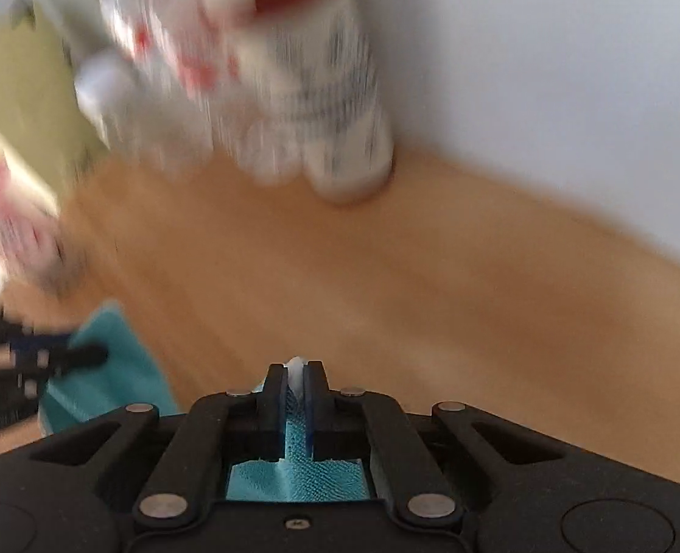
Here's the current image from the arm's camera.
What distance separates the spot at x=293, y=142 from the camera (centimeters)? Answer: 27.5 centimeters
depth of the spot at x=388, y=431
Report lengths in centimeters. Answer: 8.2 centimeters
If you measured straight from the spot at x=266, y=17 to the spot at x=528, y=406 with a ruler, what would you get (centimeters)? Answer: 24.9 centimeters
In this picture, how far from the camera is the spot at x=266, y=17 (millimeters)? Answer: 196 millimeters
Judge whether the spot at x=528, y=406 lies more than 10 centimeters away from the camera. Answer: yes
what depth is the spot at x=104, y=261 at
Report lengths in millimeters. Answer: 422 millimeters
